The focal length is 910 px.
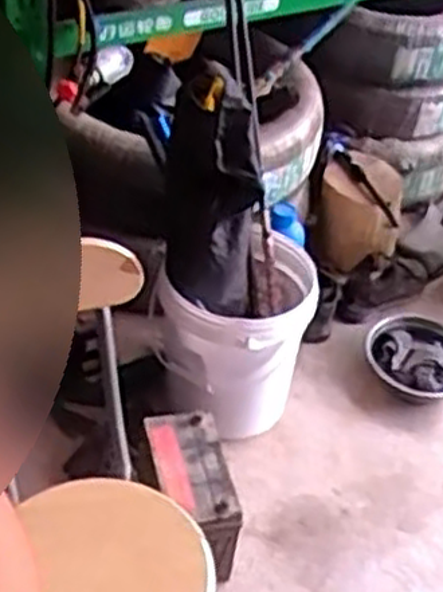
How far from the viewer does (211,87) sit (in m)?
1.457

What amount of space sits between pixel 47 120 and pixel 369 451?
919 mm

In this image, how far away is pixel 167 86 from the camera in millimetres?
1846

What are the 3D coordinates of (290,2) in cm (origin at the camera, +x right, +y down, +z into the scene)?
(14.0, -59.4, 187.2)

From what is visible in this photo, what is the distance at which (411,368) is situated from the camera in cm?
191.3

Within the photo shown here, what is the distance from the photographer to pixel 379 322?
6.608 ft

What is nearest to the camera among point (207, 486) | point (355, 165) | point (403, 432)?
point (207, 486)

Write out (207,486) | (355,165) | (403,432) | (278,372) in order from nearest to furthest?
(207,486), (278,372), (403,432), (355,165)

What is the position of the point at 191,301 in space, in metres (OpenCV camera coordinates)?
(-0.053, 0.010, 1.603)

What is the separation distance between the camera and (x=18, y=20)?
5.315 feet

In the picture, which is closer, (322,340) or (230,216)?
(230,216)

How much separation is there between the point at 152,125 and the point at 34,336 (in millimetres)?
560

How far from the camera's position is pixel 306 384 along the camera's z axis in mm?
1932

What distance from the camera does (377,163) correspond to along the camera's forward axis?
2165 mm

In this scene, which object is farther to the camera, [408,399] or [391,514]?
[408,399]

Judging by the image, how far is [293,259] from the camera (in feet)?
5.701

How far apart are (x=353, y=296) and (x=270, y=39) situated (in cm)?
60.9

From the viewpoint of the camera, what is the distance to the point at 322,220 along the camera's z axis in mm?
2203

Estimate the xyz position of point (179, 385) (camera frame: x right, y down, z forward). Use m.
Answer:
(-0.080, 0.171, 1.726)

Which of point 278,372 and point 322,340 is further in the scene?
point 322,340

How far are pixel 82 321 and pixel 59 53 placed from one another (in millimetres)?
498

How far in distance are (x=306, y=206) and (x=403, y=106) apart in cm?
32.1

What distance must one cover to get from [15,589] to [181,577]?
83.1cm
